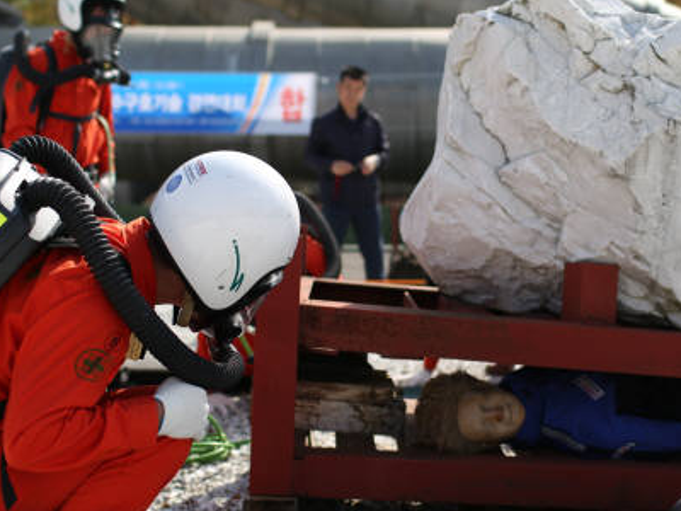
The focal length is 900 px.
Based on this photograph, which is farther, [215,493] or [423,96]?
[423,96]

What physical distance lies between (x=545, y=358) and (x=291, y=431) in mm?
860

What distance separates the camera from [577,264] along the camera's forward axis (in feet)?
9.82

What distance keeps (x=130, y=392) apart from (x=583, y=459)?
1546 millimetres

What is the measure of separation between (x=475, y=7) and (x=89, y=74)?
9.07 meters

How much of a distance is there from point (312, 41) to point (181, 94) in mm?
1846

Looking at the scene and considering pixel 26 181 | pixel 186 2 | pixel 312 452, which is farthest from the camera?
pixel 186 2

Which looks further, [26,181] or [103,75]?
[103,75]

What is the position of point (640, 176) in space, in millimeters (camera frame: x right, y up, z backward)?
(1017, 268, -2973)

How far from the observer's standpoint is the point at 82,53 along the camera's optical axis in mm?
4899

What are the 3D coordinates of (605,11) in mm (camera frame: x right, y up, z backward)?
(982, 907, -3268)

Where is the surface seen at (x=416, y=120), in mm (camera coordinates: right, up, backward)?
(999, 1775, -11715)

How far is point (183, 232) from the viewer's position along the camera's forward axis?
2.25 meters

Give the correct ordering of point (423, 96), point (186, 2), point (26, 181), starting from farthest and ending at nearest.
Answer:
point (186, 2) → point (423, 96) → point (26, 181)

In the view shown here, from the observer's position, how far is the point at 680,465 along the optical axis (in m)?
2.94

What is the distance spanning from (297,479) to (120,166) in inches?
380

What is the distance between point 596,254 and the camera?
3028mm

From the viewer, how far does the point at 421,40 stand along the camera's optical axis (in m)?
11.8

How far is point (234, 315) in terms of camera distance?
2.40 m

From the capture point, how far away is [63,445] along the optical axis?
2.07 metres

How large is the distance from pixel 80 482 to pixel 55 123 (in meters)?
2.93

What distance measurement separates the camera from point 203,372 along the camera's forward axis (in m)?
2.20

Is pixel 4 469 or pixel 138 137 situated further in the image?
pixel 138 137
